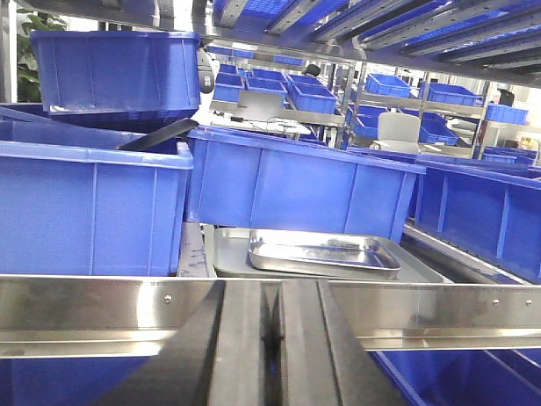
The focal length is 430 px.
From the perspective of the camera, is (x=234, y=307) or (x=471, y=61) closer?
(x=234, y=307)

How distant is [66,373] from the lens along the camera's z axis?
93.4cm

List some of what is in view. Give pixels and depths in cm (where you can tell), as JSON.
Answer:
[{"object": "steel shelf rail", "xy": [449, 311], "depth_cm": 62.4}, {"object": "small shiny steel tray", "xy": [324, 253]}]

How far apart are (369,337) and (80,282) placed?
0.38 m

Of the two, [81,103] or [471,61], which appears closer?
[81,103]

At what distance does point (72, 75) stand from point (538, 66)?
1309 millimetres

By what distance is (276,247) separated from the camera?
75.5 centimetres

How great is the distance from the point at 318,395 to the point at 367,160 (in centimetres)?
77.0

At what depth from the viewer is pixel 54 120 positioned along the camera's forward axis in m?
0.94

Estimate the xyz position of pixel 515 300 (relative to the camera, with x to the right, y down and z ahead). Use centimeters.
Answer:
(35.2, 13.9, 64.1)

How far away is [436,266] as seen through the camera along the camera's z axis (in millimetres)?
840

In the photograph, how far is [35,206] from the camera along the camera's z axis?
512 mm

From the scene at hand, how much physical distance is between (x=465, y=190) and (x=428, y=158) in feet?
0.67

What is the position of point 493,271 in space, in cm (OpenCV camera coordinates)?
(38.7, 11.8, 77.3)

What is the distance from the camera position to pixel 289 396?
0.244ft

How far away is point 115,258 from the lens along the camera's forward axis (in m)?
0.55

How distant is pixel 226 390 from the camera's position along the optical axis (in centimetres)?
7.8

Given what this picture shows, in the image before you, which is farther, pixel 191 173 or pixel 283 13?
pixel 283 13
